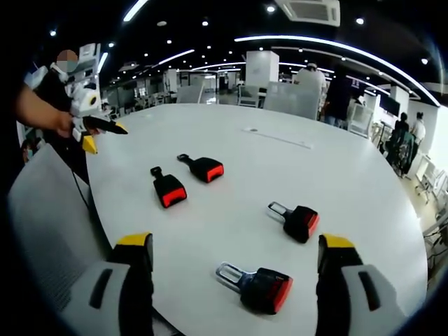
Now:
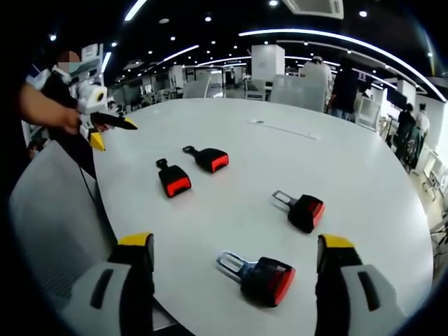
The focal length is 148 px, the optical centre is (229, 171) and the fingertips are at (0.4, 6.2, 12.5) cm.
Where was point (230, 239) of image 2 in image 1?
[227, 249]
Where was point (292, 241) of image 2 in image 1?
[288, 251]
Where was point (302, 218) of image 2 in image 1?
[297, 229]
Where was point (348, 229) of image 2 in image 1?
[346, 232]
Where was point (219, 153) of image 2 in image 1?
[214, 163]
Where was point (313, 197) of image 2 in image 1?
[308, 208]
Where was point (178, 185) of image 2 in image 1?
[174, 196]
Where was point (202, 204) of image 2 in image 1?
[198, 214]
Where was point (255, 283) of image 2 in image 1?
[255, 292]
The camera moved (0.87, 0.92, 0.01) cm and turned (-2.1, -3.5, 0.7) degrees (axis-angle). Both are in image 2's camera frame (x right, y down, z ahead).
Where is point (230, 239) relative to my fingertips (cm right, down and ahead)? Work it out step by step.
Same point in image 1: (227, 249)
Lens distortion: small
Without the rotation = (227, 249) rotated by (2.1, 3.5, -0.7) degrees = (237, 242)
Parallax in x = 237 − 230 = 7 px, too small to triangulate
Estimated depth ≈ 18.4 cm
Right of the camera ≈ 0.2 cm
Down from the camera ≈ 9.2 cm
From the fingertips = (right, down, depth) − fingertips = (0.2, 9.2, 18.4) − (0.4, 6.2, 12.5) = (-0.2, 3.0, 5.9) cm
Between the fingers? no
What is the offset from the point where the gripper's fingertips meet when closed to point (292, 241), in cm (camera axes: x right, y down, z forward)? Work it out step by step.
Same point in image 1: (288, 251)
Lens distortion: too large to triangulate
Estimated depth ≈ 17.4 cm
Right of the camera ≈ 8.7 cm
Down from the camera ≈ 9.6 cm
From the fingertips = (right, down, depth) − fingertips = (8.7, 9.6, 17.4) − (0.4, 6.2, 12.5) = (8.3, 3.4, 4.9) cm
Between the fingers? no
